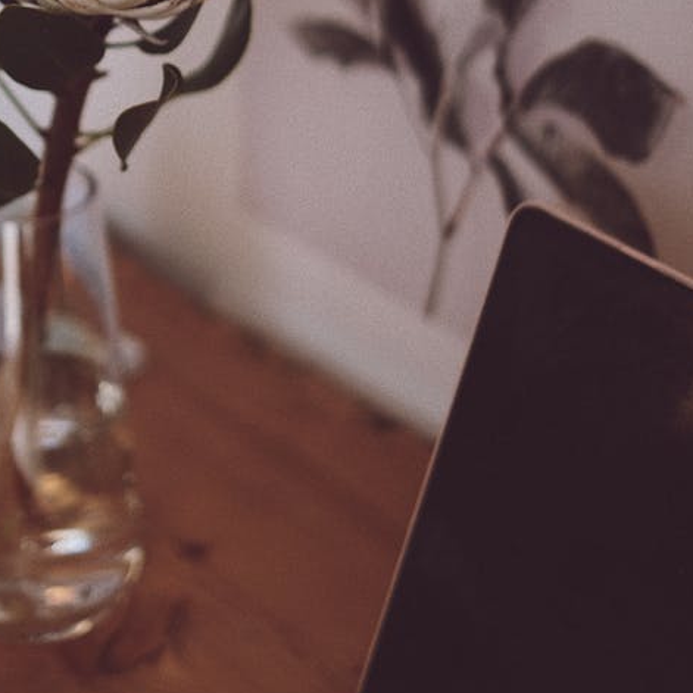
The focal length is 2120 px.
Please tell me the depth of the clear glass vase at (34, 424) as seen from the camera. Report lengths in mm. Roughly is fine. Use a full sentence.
The camera's distance to the clear glass vase at (34, 424) comes out to 753 mm.
